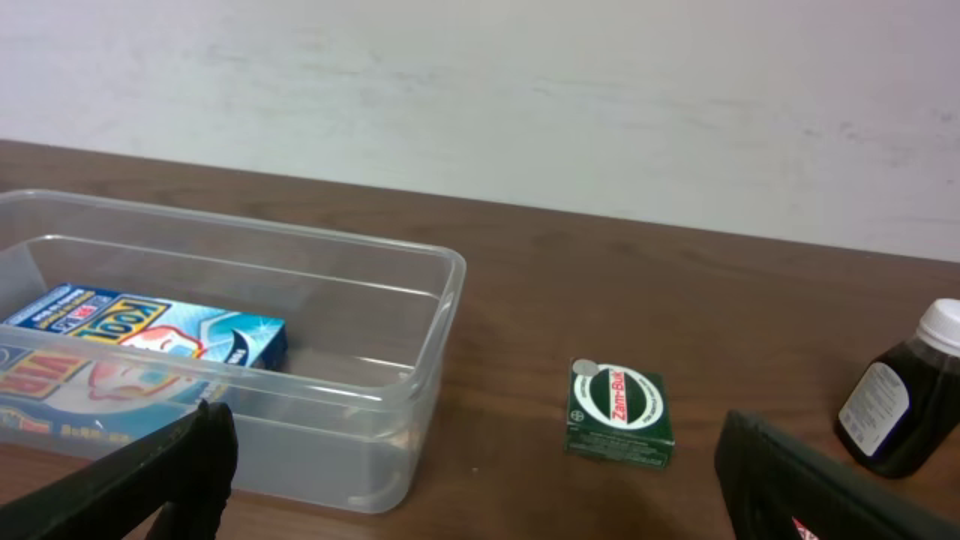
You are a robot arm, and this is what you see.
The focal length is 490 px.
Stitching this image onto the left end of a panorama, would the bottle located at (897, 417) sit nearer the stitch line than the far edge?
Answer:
yes
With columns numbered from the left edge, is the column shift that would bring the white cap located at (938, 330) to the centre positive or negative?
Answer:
negative
